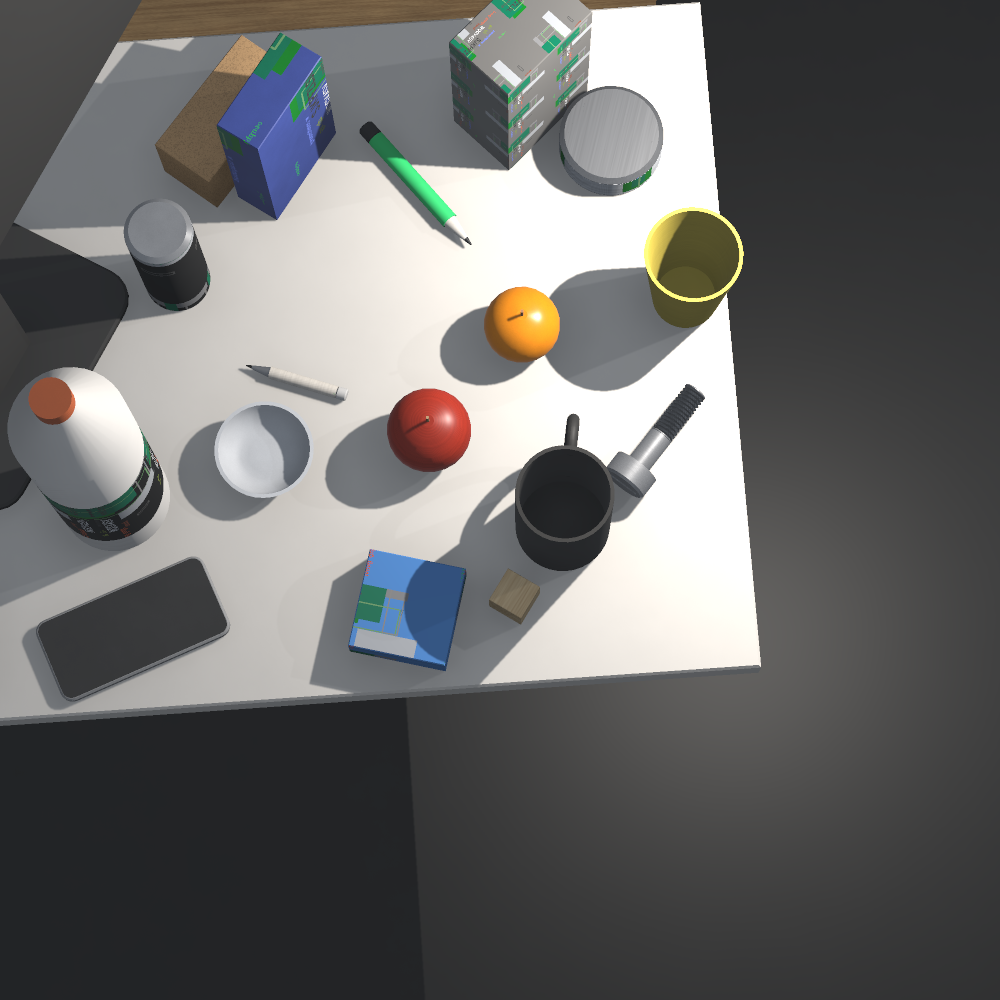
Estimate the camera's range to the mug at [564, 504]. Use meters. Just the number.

2.17

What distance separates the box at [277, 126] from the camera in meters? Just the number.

2.08

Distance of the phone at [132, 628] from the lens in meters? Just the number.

2.15

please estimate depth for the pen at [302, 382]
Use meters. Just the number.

2.19

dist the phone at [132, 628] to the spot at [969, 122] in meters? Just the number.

1.42

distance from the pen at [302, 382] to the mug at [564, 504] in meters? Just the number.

0.23

